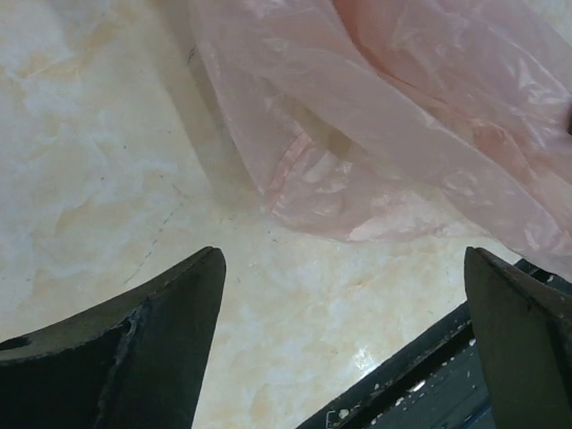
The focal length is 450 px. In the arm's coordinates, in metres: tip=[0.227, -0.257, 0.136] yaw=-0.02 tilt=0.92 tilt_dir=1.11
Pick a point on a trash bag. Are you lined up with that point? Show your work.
Trash bag: pixel (398, 83)
Going straight down, the gripper lands at: (236, 223)
Offset right in the image ≈ 0.030 m
Offset up in the image ≈ 0.062 m
Image right, in the arm's axes = (cos(yaw), sin(yaw)) = (cos(-0.02), sin(-0.02)) = (1.000, -0.020)
Image up, in the arm's axes = (-sin(yaw), cos(yaw)) = (0.020, 1.000)
Move = offset right × image right + offset up × image up = 0.030 × (1.000, -0.020) + 0.062 × (0.020, 1.000) = (0.031, 0.061) m
Target = tip + move = (0.227, -0.257) + (0.031, 0.061) = (0.258, -0.196) m
Length of the move = √(0.031² + 0.061²) = 0.068 m
Lined up (within 0.02 m)? 0.068 ≥ 0.02, so no
